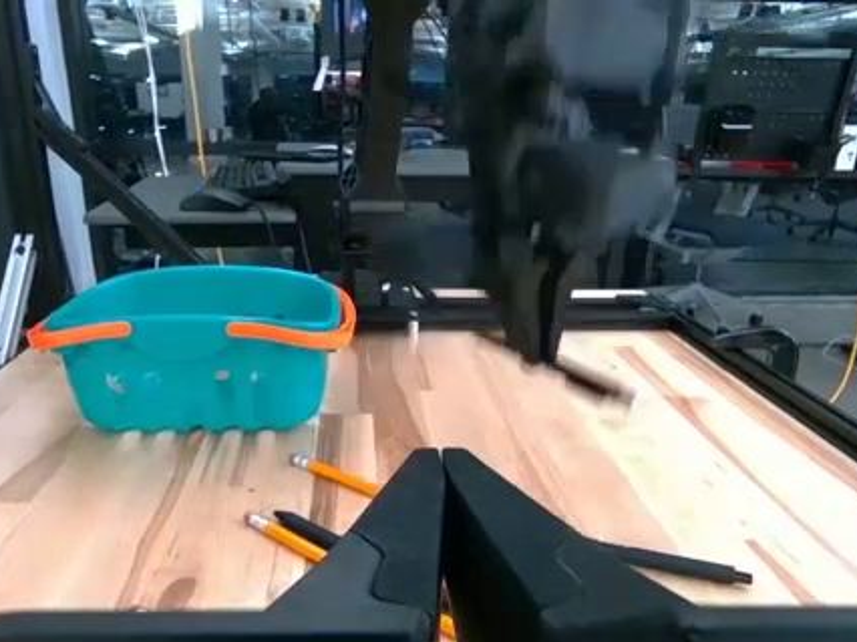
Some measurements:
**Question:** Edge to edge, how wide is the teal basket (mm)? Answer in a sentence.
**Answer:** In reality, the teal basket is 218 millimeters wide.

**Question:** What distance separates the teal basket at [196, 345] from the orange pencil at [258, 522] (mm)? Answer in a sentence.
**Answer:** From the teal basket at [196, 345] to the orange pencil at [258, 522] it is 135 millimeters.

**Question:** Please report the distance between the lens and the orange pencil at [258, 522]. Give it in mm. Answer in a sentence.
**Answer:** Seen from the camera, the orange pencil at [258, 522] lies at a depth of 405 millimeters.

